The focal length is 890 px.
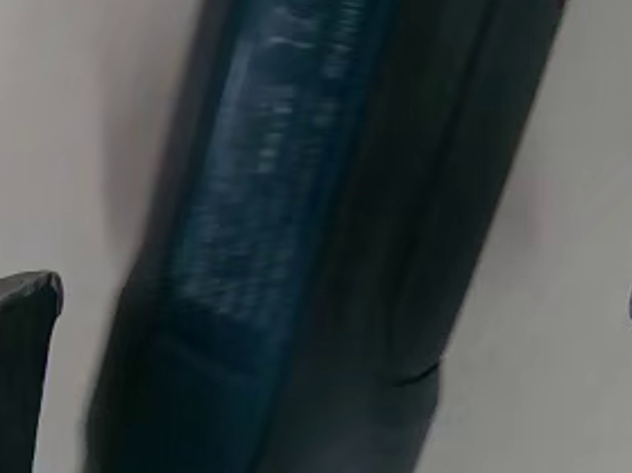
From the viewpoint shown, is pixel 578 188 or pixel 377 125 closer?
pixel 377 125

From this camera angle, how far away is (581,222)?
0.332ft

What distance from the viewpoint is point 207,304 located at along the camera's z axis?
0.274 ft

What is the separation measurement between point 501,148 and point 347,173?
17mm

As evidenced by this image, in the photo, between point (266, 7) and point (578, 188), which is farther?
point (578, 188)

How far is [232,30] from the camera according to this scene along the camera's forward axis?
7.8 cm

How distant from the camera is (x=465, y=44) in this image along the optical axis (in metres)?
0.077

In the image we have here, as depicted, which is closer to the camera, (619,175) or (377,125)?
(377,125)

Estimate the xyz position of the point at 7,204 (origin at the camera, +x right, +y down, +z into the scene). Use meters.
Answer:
(-0.038, -0.004, 0.109)

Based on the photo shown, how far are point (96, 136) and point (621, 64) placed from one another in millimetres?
61

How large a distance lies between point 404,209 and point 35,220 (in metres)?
0.051

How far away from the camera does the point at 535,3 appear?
0.079m

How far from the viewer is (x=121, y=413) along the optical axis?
0.088 meters

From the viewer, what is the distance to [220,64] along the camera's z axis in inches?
3.10

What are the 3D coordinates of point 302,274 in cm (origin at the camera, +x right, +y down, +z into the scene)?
(-0.1, 0.3, 8.1)

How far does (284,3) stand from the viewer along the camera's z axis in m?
0.076
